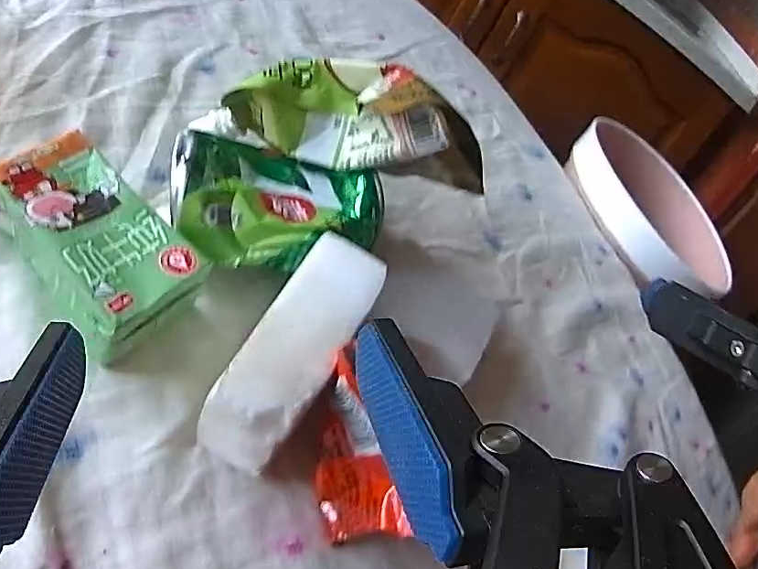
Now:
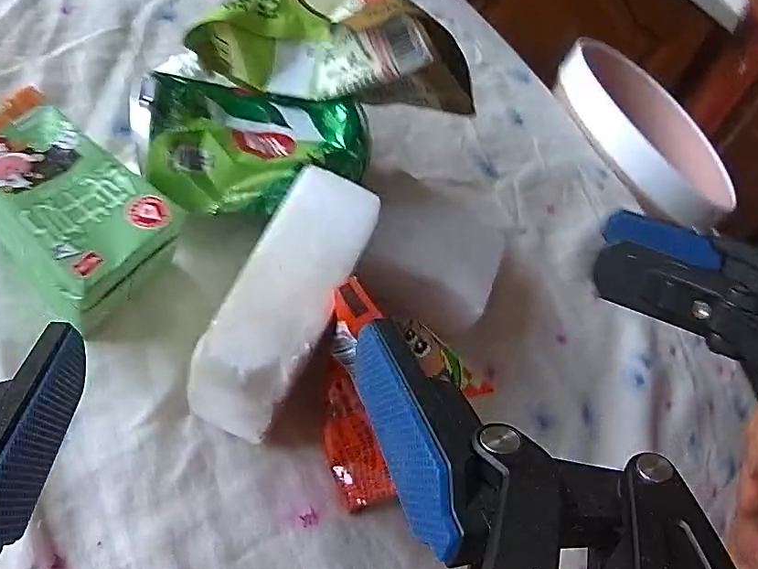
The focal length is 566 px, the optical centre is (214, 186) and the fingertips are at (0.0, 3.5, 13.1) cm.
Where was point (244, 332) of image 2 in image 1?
[254, 378]
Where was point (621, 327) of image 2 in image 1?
[602, 400]
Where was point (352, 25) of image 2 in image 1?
[378, 106]
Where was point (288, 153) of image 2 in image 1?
[308, 218]
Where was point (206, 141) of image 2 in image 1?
[235, 200]
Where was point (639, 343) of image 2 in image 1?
[618, 416]
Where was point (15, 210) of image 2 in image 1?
[58, 247]
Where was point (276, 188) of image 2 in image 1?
[294, 250]
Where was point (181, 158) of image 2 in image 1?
[211, 214]
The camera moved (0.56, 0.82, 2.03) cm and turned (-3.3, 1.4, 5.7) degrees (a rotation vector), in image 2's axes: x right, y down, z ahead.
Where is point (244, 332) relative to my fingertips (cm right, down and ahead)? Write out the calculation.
Same point in image 1: (254, 378)
Lens distortion: too large to triangulate
Estimated depth: about 14.4 cm
Right of the camera = (x - centre x) * depth / focal length = (244 - 214) * 14.4 / 566 = 0.8 cm
Down from the camera = (y - centre y) * depth / focal length = (332 - 186) * 14.4 / 566 = 3.7 cm
From the fingertips = (right, down, depth) - fingertips = (0.8, 3.7, 14.4) - (0.0, 3.5, 13.1) = (0.8, 0.2, 1.3) cm
Between the fingers? maybe
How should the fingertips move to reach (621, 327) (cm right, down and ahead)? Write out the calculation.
Same point in image 1: (602, 400)
Lens distortion: too large to triangulate
Estimated depth: about 23.4 cm
Right of the camera: about 21.4 cm
Down from the camera: about 7.4 cm
From the fingertips = (right, down, depth) - fingertips = (21.4, 7.4, 23.4) - (0.0, 3.5, 13.1) = (21.4, 3.9, 10.3) cm
Between the fingers? no
